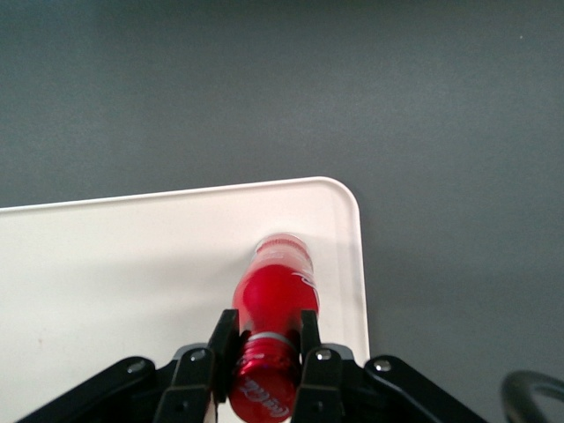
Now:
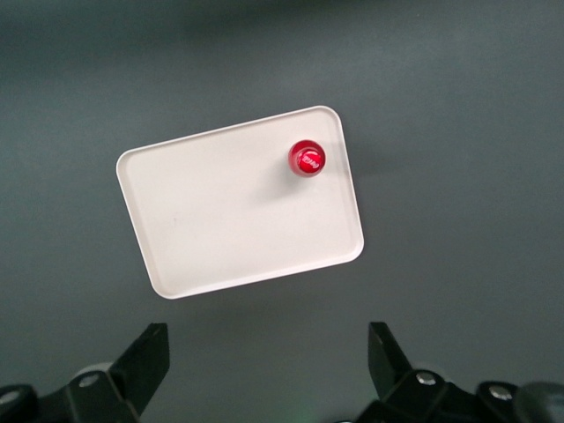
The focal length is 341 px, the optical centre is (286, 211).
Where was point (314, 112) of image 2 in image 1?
[311, 185]
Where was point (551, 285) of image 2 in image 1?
out of view
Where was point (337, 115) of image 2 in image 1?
[351, 194]
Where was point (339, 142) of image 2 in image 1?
[352, 243]
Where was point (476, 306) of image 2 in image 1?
out of view
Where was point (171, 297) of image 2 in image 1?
out of view
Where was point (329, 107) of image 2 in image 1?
[339, 180]
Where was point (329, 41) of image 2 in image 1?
[354, 63]
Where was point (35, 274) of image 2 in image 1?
out of view
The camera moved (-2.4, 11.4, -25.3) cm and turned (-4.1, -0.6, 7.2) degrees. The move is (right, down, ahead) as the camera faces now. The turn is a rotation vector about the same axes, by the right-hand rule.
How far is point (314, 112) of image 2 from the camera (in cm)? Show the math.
Match in image 1: (311, 185)
Lens distortion: small
With the camera's turn undone = (311, 185) rotated by (4.1, 0.6, -7.2) degrees = (310, 157)
Shift in y = 157 − 112 = 45 px
Pixels from centre = 157 − 211 = -54 px
Depth = (focal length × move down − pixels from centre × move ahead) / shift = (341 × 11.4 − (-54) × (-25.3)) / 45 = (3887.4 − 1366.2) / 45 = 2521.2 / 45 = 56.0 cm
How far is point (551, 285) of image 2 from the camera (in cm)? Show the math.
Match in image 1: out of view, so can't triangulate
Depth ≈ 60.1 cm
